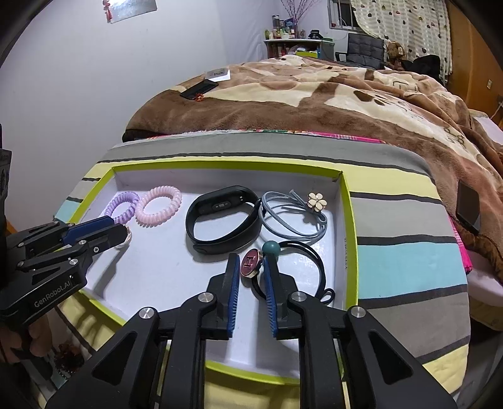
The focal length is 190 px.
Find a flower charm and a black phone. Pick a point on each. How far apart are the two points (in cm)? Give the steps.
Flower charm: pixel (317, 203), depth ≈ 14.9 cm
Black phone: pixel (205, 86), depth ≈ 67.5 cm
Offset across the image ≈ 57.4 cm
Depth offset = 67.5 - 14.9 = 52.6 cm
Straight-line distance = √(offset across the image² + depth offset²) = √(57.4² + 52.6²) = 77.9 cm
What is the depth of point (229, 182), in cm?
18.1
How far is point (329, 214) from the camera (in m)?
0.156
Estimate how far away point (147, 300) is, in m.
0.124
